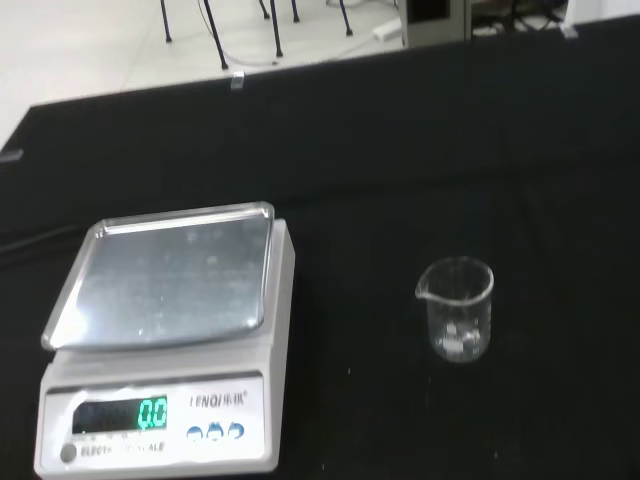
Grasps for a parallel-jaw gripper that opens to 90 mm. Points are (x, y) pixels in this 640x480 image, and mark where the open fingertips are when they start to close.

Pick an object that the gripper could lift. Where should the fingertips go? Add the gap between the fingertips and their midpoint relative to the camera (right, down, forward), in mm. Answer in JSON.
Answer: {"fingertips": [[403, 302], [505, 304]], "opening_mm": 80, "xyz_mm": [106, 51, 496]}

